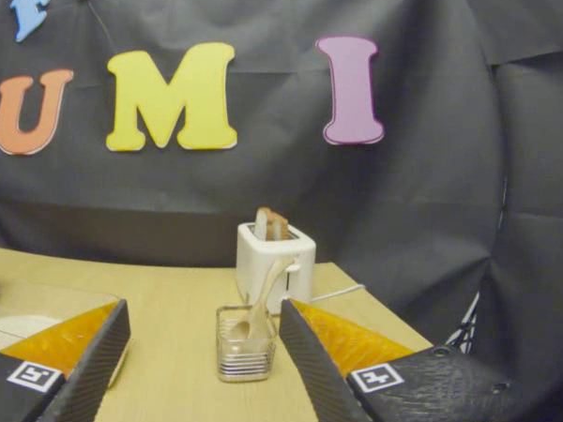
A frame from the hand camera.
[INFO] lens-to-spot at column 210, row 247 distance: 76.4 centimetres
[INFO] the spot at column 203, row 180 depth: 71.2 centimetres
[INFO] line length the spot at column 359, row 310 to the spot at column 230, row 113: 56.7 centimetres
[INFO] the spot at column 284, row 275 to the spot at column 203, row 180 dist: 34.2 centimetres
